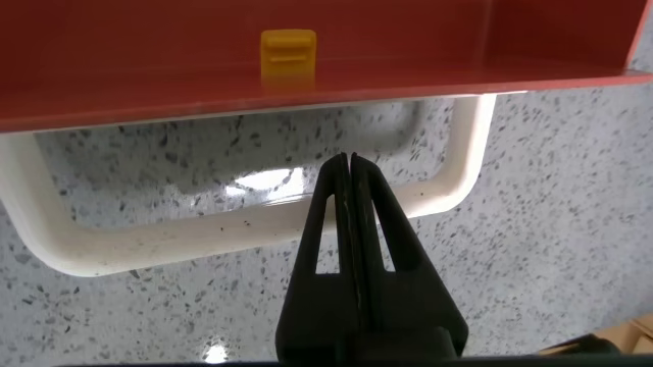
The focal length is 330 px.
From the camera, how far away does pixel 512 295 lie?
0.768 ft

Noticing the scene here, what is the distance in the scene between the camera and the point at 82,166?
0.120m

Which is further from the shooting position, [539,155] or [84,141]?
[539,155]

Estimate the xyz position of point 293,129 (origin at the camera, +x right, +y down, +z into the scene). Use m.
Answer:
(-0.011, -0.022, 0.138)

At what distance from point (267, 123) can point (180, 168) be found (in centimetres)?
3.9

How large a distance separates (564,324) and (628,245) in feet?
0.266

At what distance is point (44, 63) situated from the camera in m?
0.105

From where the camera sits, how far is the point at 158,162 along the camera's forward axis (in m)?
0.127

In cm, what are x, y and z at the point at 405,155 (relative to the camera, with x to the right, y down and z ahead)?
(4.1, -1.3, 16.0)

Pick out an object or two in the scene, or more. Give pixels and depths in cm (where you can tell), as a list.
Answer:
- white loop handle (245, 229)
- small yellow block (289, 53): 10.0 cm

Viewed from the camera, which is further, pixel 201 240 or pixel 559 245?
pixel 559 245

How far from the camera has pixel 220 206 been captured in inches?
5.59

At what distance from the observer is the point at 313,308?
73 millimetres

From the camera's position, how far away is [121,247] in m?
0.119

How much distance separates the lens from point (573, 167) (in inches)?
7.87

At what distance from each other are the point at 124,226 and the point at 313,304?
98mm

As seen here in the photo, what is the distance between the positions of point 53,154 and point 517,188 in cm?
22.4

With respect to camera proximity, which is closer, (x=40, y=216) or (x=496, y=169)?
(x=40, y=216)
